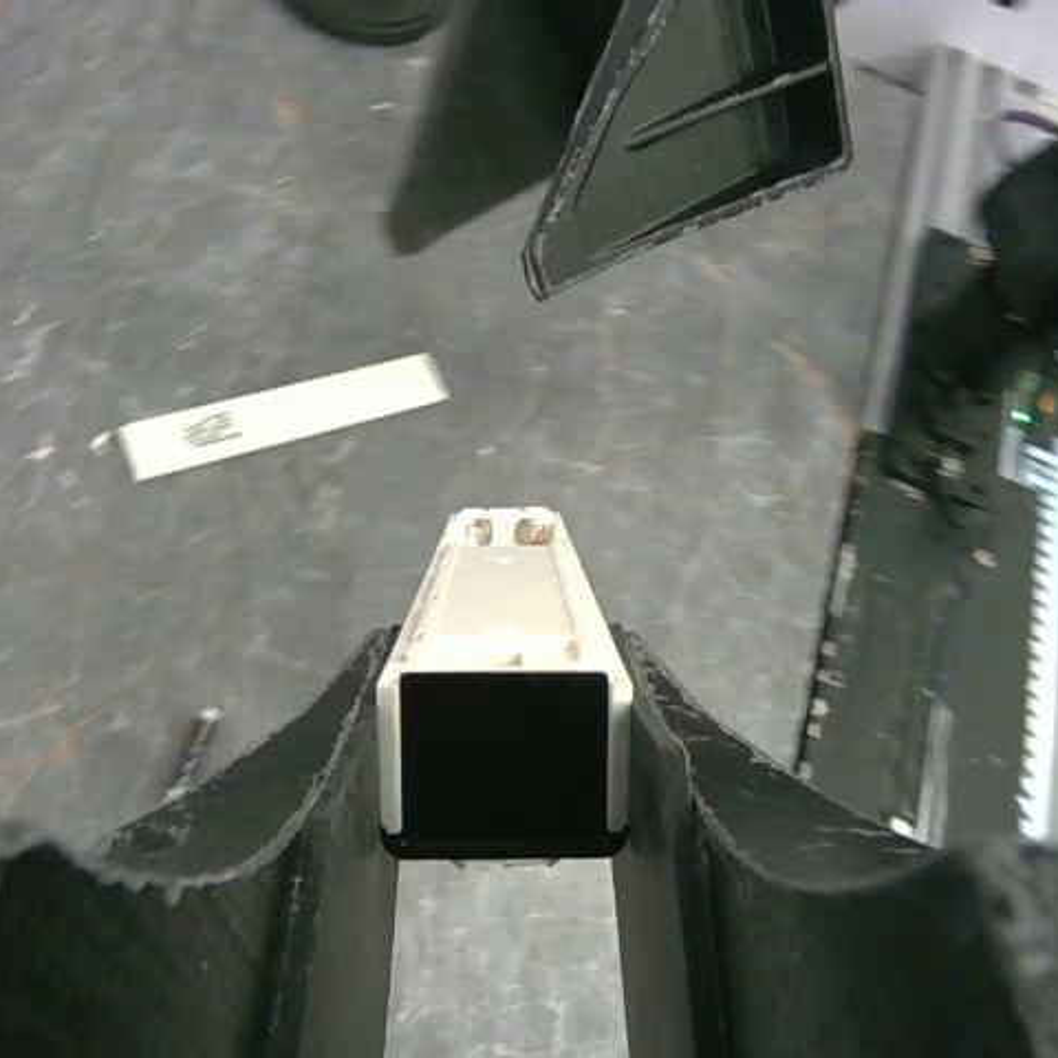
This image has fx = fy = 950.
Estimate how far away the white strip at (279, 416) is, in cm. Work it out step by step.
Actual size ≈ 15.6 cm
Endpoints: (124, 455), (440, 376)
Size in pixels = √((440 - 124)² + (455 - 376)²) = 326 px
Distance = focal length · actual size / size in pixels = 950 · 15.6 / 326 = 45.5 cm
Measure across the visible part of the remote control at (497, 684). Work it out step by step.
Actual size ≈ 2.9 cm
Endpoints: (375, 684), (629, 684)
Size in pixels = 629 - 375 = 254 px
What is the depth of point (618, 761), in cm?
11.0
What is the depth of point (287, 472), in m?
0.446
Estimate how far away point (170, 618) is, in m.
0.405
